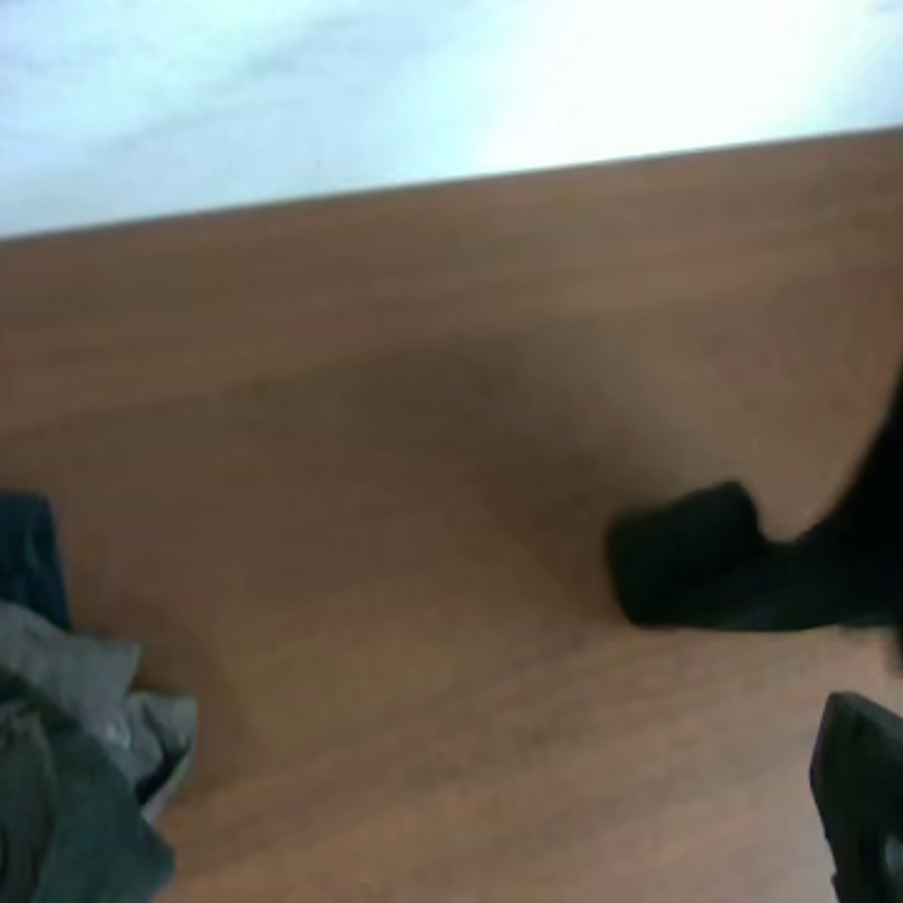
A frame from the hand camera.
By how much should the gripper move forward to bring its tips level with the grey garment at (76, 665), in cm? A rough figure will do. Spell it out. Twenty-four centimetres.
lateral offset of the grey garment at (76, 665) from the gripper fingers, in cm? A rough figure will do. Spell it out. Eighteen centimetres left.
